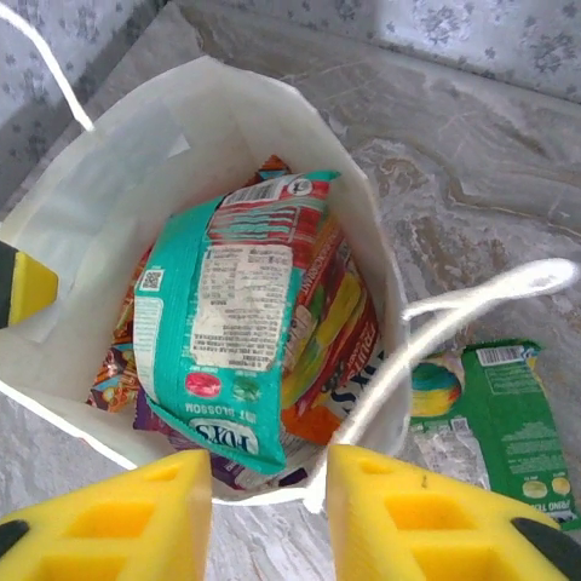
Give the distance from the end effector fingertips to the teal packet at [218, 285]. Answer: approximately 0.140m
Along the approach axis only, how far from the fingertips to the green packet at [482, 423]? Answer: approximately 0.205m
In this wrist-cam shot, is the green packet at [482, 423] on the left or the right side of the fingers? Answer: right
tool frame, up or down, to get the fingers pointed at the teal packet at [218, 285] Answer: down
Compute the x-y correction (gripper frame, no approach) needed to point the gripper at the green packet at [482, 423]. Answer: 0.162m to the right, 0.167m down
